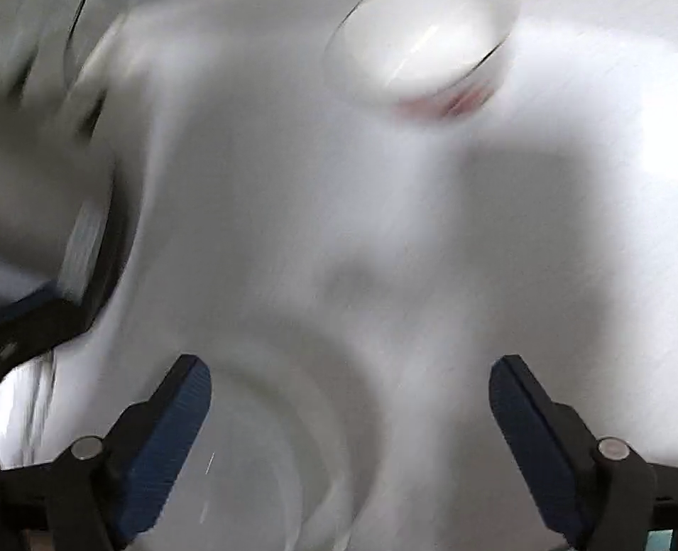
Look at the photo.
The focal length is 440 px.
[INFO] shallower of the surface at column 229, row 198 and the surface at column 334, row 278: the surface at column 334, row 278
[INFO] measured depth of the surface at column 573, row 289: 17.0 cm
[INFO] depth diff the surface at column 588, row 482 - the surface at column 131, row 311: -23.4 cm
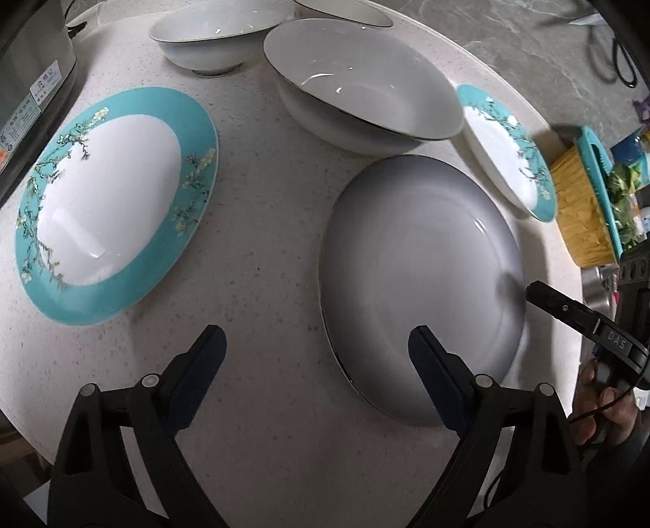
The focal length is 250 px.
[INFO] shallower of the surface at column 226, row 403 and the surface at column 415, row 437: the surface at column 226, row 403
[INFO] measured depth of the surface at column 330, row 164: 17.2 cm
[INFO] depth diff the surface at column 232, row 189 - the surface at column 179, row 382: 8.6 cm
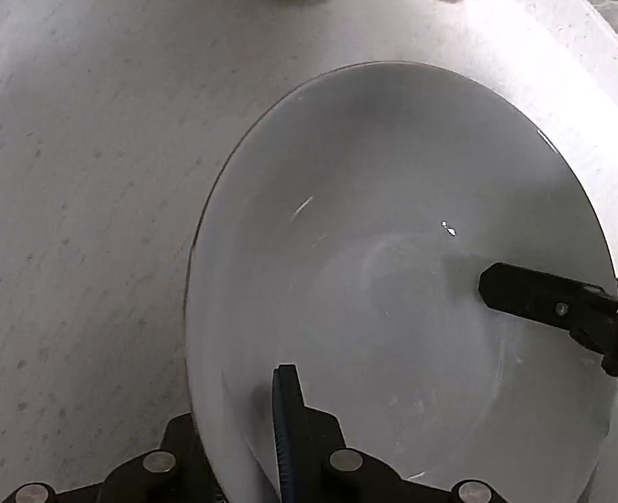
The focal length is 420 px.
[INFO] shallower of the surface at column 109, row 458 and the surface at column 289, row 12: the surface at column 109, row 458
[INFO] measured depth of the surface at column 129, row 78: 17.8 cm
